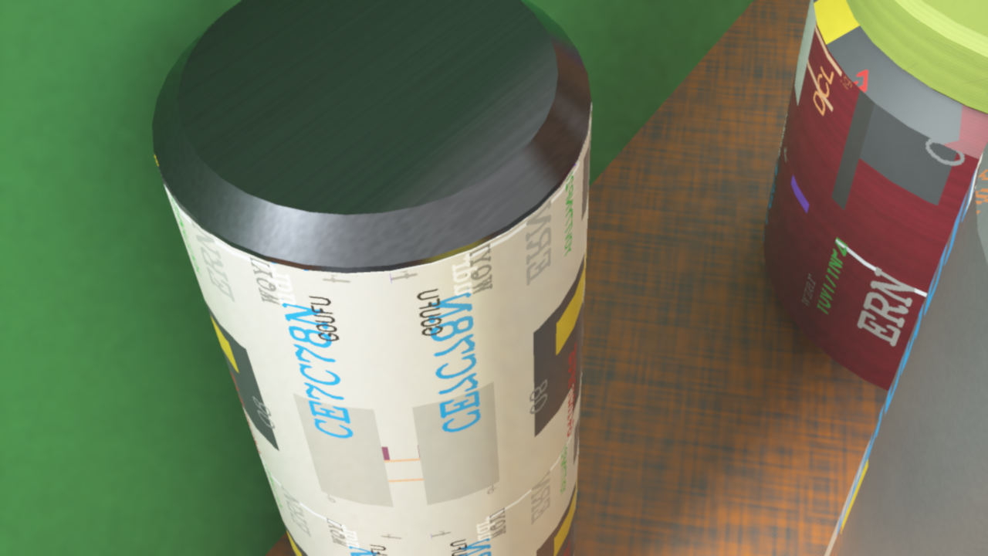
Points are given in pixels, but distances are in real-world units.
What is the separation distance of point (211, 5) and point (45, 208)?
0.115 ft

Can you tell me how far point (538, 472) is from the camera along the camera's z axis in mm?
181

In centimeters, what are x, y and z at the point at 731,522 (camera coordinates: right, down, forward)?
(4.9, 5.1, 25.3)

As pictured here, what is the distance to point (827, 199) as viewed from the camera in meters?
0.245

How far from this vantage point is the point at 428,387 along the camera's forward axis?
149mm

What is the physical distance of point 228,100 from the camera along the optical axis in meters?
0.142

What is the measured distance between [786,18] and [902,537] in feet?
0.699

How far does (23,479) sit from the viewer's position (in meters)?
0.176

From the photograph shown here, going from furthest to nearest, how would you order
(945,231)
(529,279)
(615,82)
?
(615,82)
(945,231)
(529,279)

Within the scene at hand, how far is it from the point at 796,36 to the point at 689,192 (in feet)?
0.231

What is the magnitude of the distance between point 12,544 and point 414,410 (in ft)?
0.234

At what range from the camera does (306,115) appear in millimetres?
140

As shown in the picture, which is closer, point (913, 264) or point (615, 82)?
point (913, 264)

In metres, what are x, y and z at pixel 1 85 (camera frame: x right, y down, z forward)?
(-0.057, -0.022, 0.141)

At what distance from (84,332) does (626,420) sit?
5.22 inches

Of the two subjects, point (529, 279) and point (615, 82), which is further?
point (615, 82)

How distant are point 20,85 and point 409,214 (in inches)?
2.02

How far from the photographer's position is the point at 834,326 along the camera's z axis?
0.264 m

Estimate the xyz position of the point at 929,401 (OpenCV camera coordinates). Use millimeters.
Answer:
(58, 16, 160)

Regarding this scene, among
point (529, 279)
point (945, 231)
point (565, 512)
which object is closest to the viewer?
point (529, 279)

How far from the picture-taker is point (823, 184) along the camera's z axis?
0.803 feet

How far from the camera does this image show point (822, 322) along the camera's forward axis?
0.876 feet
